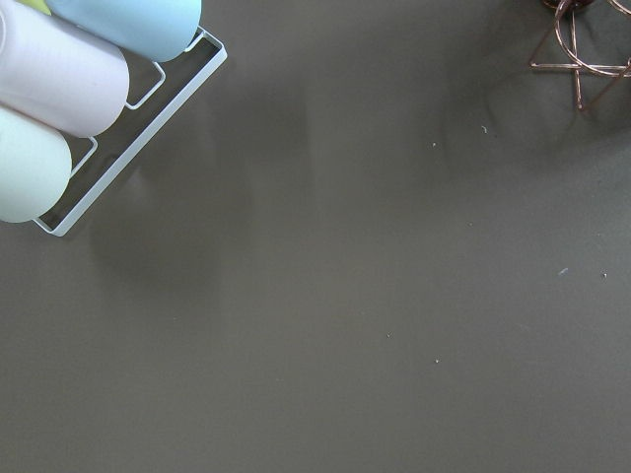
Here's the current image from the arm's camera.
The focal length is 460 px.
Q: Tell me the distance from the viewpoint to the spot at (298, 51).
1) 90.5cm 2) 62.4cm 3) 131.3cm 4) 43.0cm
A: 4)
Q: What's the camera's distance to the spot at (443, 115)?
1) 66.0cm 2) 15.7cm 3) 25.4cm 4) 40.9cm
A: 4)
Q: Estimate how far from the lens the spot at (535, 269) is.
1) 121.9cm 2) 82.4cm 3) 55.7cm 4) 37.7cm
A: 4)
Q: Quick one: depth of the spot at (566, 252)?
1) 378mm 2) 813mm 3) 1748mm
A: 1)
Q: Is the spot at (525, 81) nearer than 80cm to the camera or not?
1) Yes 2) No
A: 1)
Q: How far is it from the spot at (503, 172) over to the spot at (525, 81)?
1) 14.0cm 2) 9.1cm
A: 2)
